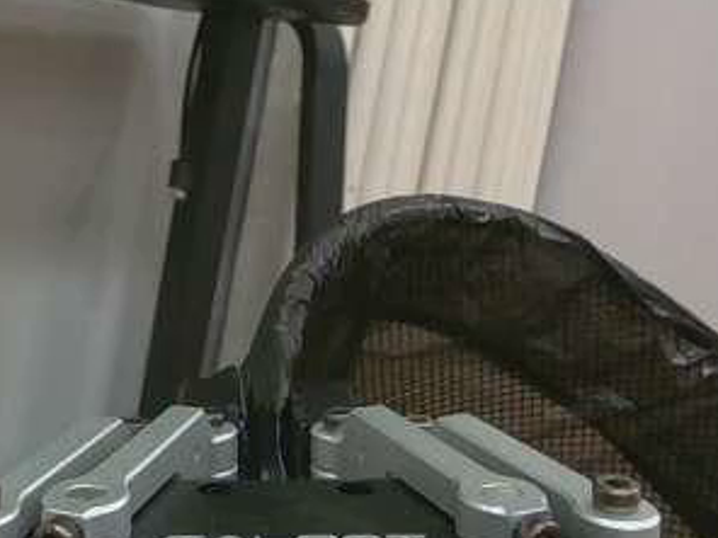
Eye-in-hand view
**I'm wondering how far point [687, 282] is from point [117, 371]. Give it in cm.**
62.3 centimetres.

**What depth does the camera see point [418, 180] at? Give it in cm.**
104.1 centimetres.

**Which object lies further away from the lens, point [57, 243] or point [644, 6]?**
Point [644, 6].

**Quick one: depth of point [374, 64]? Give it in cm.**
94.1 centimetres.

